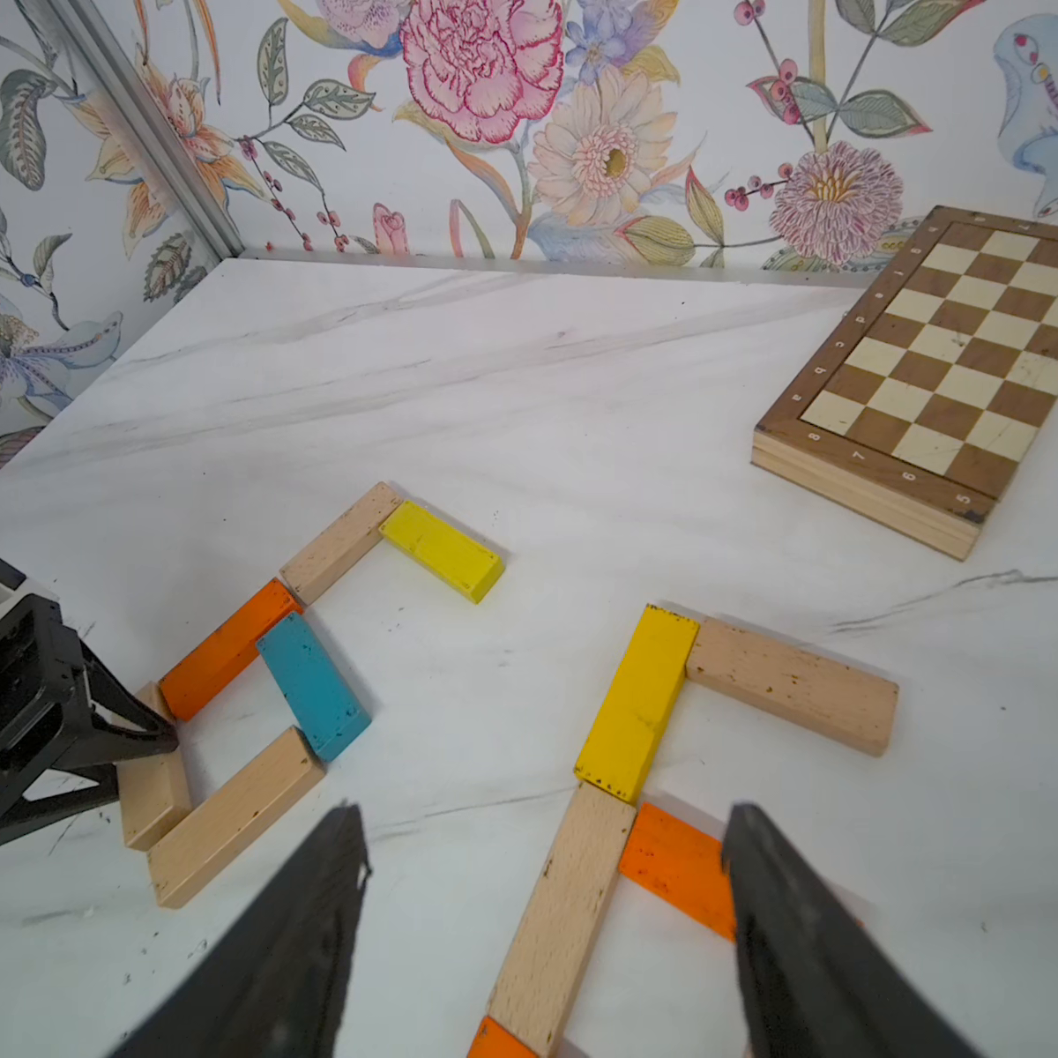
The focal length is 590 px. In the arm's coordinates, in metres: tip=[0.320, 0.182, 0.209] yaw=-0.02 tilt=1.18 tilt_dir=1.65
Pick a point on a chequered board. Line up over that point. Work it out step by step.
Chequered board: at (942, 368)
Going straight down, the gripper lands at: (651, 970)
Offset right in the picture ≈ 0.201 m
Offset up in the picture ≈ 0.258 m
Picture right, in the arm's axes = (cos(yaw), sin(yaw)) = (cos(-0.02), sin(-0.02)) = (1.000, -0.020)
Picture up, in the arm's axes = (-sin(yaw), cos(yaw)) = (0.020, 1.000)
Move = offset right × picture right + offset up × picture up = 0.201 × (1.000, -0.020) + 0.258 × (0.020, 1.000) = (0.206, 0.254) m
Goal = tip + move = (0.320, 0.182) + (0.206, 0.254) = (0.526, 0.436) m
Length of the move = √(0.206² + 0.254²) = 0.327 m
Lined up before the move (within 0.02 m)? 0.327 ≥ 0.02, so no
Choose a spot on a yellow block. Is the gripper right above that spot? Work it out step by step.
Yellow block: at (631, 721)
Going straight down, the gripper lands at: (651, 970)
Offset right in the picture ≈ 0.002 m
Offset up in the picture ≈ 0.089 m
Picture right, in the arm's axes = (cos(yaw), sin(yaw)) = (cos(-0.02), sin(-0.02)) = (1.000, -0.020)
Picture up, in the arm's axes = (-sin(yaw), cos(yaw)) = (0.020, 1.000)
Move = offset right × picture right + offset up × picture up = 0.002 × (1.000, -0.020) + 0.089 × (0.020, 1.000) = (0.004, 0.089) m
Goal = tip + move = (0.320, 0.182) + (0.004, 0.089) = (0.324, 0.271) m
Length of the move = √(0.004² + 0.089²) = 0.089 m
Lined up (within 0.02 m)? 0.089 ≥ 0.02, so no
